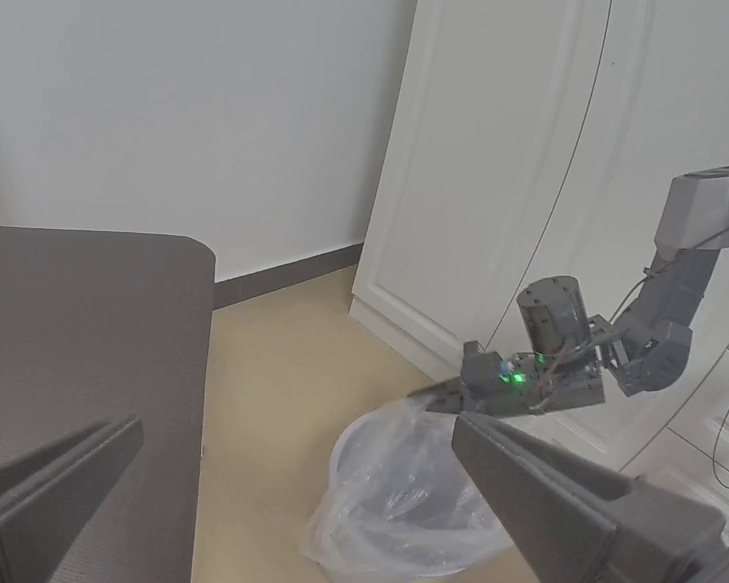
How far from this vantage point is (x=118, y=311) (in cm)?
22.5

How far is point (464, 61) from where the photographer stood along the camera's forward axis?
0.601 meters

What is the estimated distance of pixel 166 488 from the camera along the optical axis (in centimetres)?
14.4

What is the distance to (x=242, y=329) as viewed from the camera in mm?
885

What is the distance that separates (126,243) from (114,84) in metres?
0.381

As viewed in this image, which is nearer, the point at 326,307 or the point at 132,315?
the point at 132,315

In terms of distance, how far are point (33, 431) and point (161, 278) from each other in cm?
17.9

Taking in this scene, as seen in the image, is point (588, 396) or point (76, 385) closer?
point (76, 385)

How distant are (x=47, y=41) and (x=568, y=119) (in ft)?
2.934

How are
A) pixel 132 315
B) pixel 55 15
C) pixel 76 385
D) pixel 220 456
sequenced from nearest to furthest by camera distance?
pixel 76 385 < pixel 132 315 < pixel 55 15 < pixel 220 456

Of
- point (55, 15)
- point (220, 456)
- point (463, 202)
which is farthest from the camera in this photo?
point (463, 202)

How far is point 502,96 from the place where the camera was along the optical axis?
58.4 centimetres

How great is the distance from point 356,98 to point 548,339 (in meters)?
0.853

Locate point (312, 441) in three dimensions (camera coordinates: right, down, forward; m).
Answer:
(-0.098, 0.309, 0.675)

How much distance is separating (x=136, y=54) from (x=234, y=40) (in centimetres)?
20.9

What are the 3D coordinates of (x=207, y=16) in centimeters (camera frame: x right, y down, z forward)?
(-28.0, -52.5, 48.0)

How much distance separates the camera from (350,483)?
1.270 feet

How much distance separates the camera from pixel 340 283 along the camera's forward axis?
3.929 ft

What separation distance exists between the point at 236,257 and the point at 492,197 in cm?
64.4

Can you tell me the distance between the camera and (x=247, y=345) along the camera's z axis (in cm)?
84.1

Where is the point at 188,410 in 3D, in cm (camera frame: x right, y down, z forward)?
(-10.5, 7.6, 19.0)

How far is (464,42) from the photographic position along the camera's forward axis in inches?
22.99
